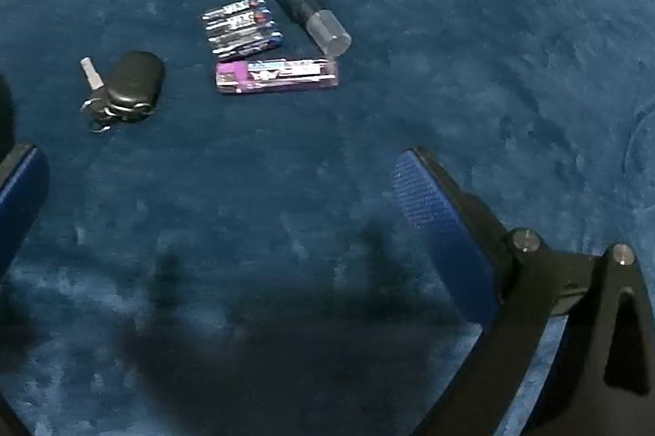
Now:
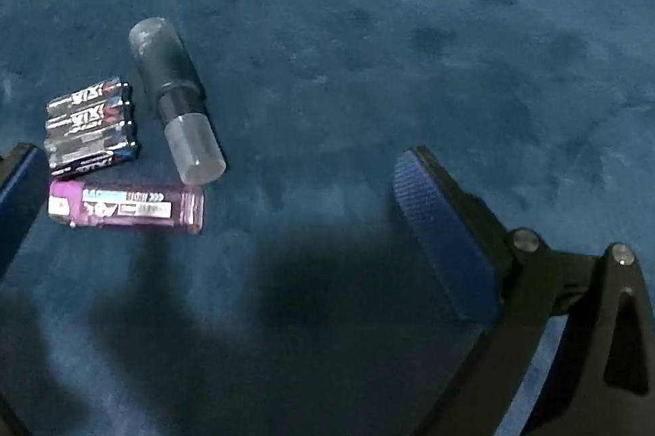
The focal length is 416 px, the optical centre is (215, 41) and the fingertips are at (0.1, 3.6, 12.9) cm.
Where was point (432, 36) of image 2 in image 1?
out of view
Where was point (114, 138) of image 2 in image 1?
[266, 32]
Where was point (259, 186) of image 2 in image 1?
[373, 54]
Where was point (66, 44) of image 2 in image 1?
out of view
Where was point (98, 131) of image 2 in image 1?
[252, 28]
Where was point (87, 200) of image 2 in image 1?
[252, 70]
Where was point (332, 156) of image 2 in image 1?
[415, 38]
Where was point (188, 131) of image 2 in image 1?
[324, 20]
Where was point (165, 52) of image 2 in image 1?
out of view
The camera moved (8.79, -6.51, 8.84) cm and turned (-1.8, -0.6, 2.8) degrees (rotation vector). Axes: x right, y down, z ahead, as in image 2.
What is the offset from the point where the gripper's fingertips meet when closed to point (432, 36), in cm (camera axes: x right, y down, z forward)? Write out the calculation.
Match in image 1: out of view, so can't triangulate
Depth by eye ≈ 18.6 cm
Right of the camera ≈ 10.8 cm
Down from the camera ≈ -0.2 cm
From the fingertips = (right, down, depth) - fingertips = (10.8, -0.2, 18.6) - (0.1, 3.6, 12.9) = (10.7, -3.8, 5.7) cm
Between the fingers? no
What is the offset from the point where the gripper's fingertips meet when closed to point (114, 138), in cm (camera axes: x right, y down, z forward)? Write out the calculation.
Match in image 1: (266, 32)
Lens distortion: small
Without the rotation = (266, 32) rotated by (1.8, 0.6, -2.8) degrees = (270, 16)
Parallax in x = 270 - 114 = 156 px
Pixels from centre = 270 - 215 = 55 px
Depth = (focal length * move right - pixels from centre * move ahead) / parallax = (416 * 8.79 - 55 * 8.84) / 156 = (3656.64 - 486.2) / 156 = 3170.44 / 156 = 20.3 cm
Right of the camera ≈ -5.1 cm
Down from the camera ≈ 5.0 cm
From the fingertips = (right, down, depth) - fingertips = (-5.1, 5.0, 20.3) - (0.1, 3.6, 12.9) = (-5.2, 1.4, 7.4) cm
Between the fingers? no
